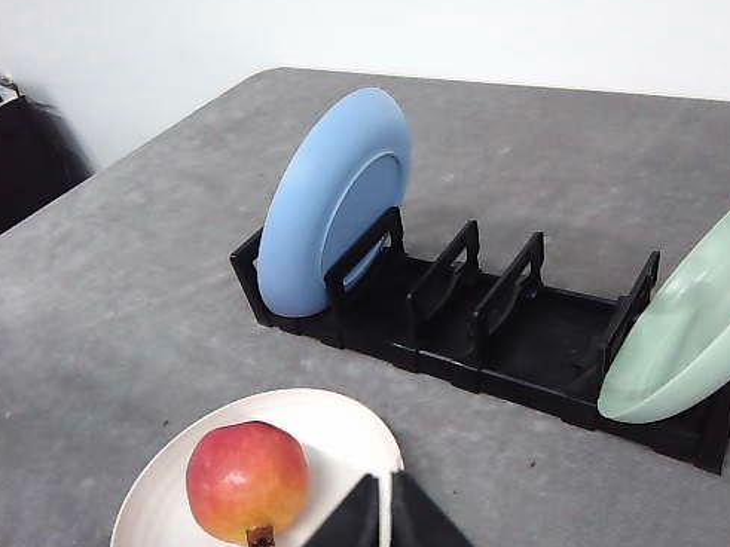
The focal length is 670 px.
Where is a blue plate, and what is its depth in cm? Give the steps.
Pixel: (348, 171)
Endpoints: (262, 298), (398, 107)
Size in pixels = √((398 − 262)² + (298 − 107)²) = 234 px
Physical size ≈ 18.3 cm
Depth = focal length × physical size / size in pixels = 670 × 18.3 / 234 = 52.4 cm
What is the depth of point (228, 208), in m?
0.804
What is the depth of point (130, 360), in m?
0.628
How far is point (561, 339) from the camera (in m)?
0.524
